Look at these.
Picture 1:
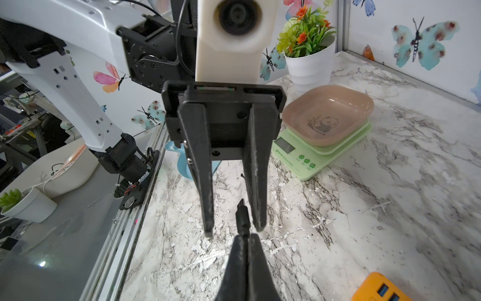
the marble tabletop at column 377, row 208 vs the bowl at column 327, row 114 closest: the marble tabletop
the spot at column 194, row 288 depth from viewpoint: 27 cm
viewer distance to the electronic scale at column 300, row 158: 34 cm
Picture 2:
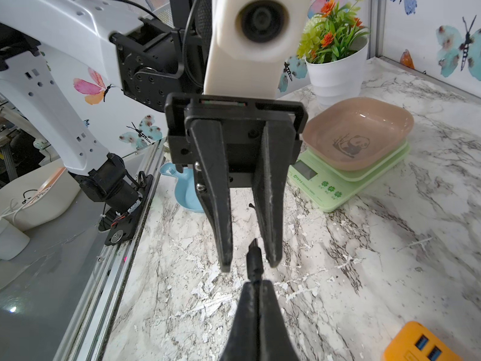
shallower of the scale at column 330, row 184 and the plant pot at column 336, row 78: the scale
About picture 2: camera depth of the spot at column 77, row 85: 63 cm
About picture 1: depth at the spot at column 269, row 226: 29 cm
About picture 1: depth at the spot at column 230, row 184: 38 cm
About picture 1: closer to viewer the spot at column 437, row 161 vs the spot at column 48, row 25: the spot at column 48, row 25
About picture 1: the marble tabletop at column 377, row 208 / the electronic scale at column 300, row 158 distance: 14 cm
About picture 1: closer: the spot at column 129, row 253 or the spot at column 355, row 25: the spot at column 129, row 253
